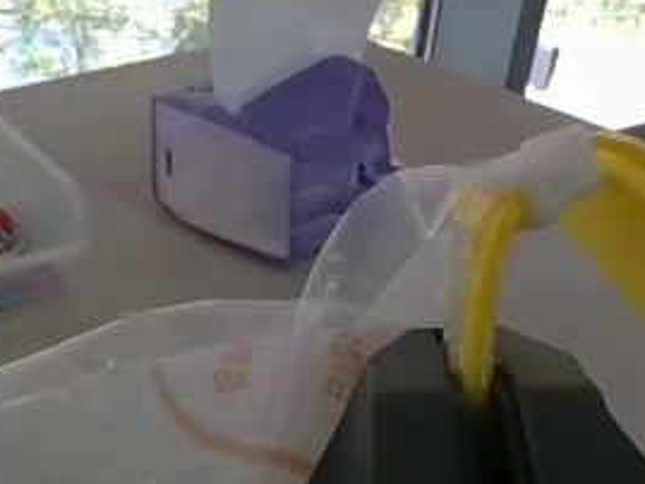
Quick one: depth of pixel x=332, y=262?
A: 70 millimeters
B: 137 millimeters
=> B
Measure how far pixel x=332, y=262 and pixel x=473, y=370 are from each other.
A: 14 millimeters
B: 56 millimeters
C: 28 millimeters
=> B
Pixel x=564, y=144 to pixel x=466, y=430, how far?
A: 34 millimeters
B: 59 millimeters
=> A
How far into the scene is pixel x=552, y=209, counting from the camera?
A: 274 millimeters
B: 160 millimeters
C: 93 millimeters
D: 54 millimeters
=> C
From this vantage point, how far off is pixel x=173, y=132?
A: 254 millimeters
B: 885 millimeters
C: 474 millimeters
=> C
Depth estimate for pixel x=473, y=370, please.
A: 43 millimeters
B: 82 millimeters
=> B
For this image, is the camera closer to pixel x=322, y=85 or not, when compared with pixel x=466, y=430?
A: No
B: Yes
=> A
